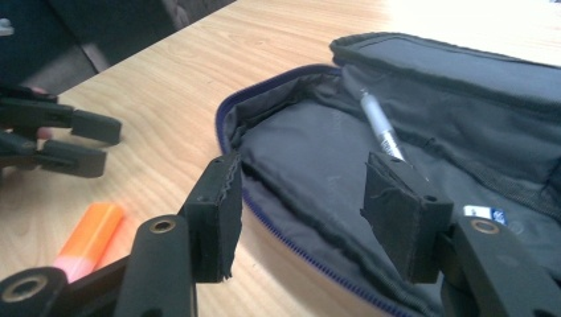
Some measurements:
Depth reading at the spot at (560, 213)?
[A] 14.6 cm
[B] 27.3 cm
[A]
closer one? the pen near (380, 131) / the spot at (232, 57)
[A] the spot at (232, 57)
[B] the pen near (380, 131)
[B]
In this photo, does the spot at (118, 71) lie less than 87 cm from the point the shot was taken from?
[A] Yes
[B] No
[A]
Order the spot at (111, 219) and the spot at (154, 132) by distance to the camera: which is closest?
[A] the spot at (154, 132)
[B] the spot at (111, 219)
[B]
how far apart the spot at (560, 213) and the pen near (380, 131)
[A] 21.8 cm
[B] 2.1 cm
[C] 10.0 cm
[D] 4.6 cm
[C]
